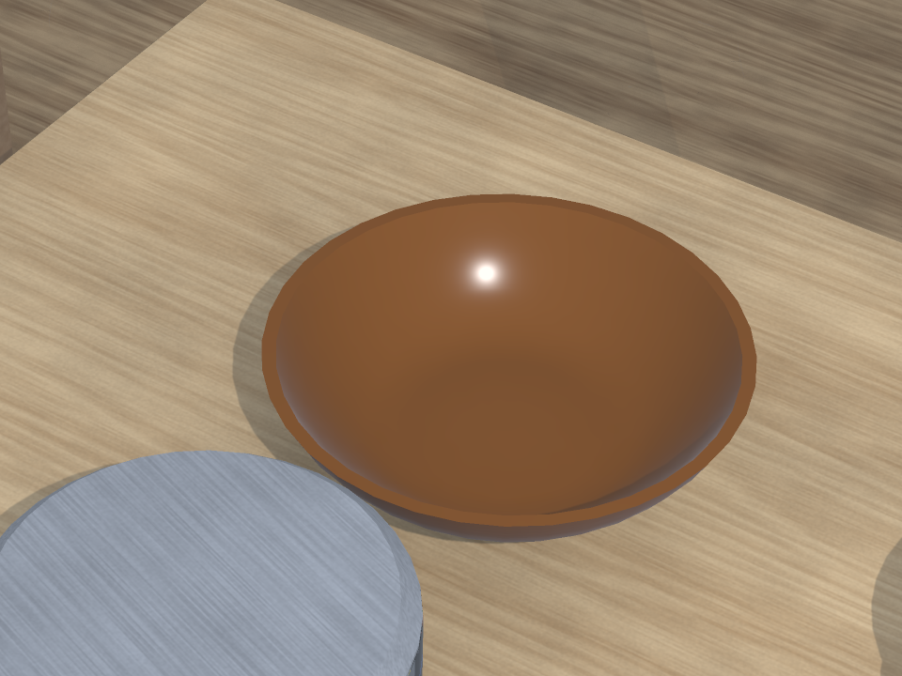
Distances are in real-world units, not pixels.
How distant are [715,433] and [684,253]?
0.176 feet

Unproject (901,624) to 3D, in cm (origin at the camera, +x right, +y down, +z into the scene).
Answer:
(9.1, 5.8, 52.9)

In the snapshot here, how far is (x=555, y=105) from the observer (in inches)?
69.19

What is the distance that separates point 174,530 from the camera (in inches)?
19.53

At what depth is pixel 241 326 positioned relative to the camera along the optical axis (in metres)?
0.593

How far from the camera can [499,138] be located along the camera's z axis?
2.120 ft

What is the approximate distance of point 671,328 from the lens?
0.572m

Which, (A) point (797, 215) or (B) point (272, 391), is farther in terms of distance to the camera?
(A) point (797, 215)

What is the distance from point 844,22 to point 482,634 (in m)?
1.368

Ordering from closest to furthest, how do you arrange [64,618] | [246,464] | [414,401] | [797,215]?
[64,618]
[246,464]
[414,401]
[797,215]

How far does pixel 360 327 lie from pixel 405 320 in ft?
0.039

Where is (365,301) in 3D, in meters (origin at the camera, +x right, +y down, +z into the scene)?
(-0.019, -0.008, 0.577)

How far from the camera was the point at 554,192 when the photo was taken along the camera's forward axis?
63.1cm

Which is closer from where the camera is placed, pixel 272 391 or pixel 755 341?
pixel 272 391

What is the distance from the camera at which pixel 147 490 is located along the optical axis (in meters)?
0.504

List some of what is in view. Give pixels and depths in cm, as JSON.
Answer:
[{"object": "bowl", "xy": [508, 365], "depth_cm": 57.8}]

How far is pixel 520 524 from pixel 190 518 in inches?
2.53

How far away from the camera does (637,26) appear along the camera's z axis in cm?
182.8
